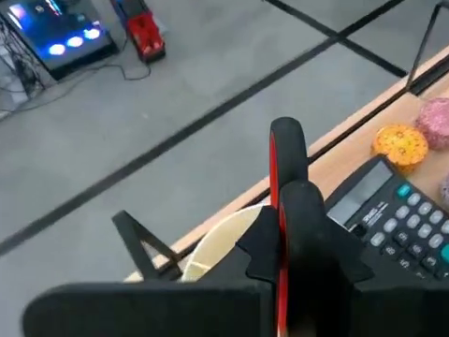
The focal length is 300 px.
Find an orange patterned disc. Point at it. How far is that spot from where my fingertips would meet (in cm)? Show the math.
Where the fingertips would meet: at (294, 224), depth ≈ 11.0 cm
Orange patterned disc: at (399, 141), depth ≈ 38.8 cm
Forward = object depth - fingertip depth = 38.8 - 11.0 = 27.8 cm
Right of the fingertips ≈ 16.2 cm
Down from the fingertips ≈ -5.7 cm
Total distance = √(forward² + right² + down²) = √(27.8² + 16.2² + (-5.7)²) = 32.7 cm
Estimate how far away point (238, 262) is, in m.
0.07
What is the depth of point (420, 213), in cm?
34.3
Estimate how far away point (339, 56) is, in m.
2.04
